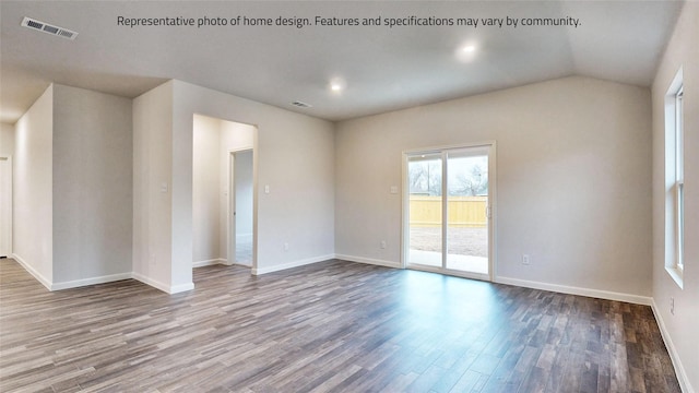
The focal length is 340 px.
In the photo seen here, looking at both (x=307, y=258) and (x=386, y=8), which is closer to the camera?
(x=386, y=8)

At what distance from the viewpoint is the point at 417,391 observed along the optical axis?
209 centimetres

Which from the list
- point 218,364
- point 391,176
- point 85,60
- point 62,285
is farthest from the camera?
point 391,176

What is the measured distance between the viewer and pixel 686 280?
2.15 m

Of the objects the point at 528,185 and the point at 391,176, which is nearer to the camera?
the point at 528,185

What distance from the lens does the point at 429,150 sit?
5445mm

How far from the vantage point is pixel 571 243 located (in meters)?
4.17

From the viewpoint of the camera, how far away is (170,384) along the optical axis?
2152mm

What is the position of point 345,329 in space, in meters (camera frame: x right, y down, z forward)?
(-0.04, 1.22, 3.09)

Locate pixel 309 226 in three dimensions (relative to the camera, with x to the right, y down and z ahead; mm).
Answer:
(-732, 552, 6168)

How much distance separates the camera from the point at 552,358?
252 centimetres

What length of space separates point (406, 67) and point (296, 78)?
136 centimetres

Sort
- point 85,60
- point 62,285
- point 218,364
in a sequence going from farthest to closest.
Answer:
point 62,285, point 85,60, point 218,364

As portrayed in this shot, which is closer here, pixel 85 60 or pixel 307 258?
pixel 85 60

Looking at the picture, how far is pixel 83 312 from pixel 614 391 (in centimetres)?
463

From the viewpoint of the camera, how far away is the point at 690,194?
2066mm

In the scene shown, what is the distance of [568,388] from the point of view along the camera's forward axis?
2133 millimetres

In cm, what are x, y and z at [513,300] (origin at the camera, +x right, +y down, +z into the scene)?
(192, 122, 391)

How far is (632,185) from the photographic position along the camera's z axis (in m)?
3.82

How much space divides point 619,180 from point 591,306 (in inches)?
58.3

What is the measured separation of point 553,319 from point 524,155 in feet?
7.09

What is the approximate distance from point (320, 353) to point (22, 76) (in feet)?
15.8

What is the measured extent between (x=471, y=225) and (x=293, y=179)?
302cm
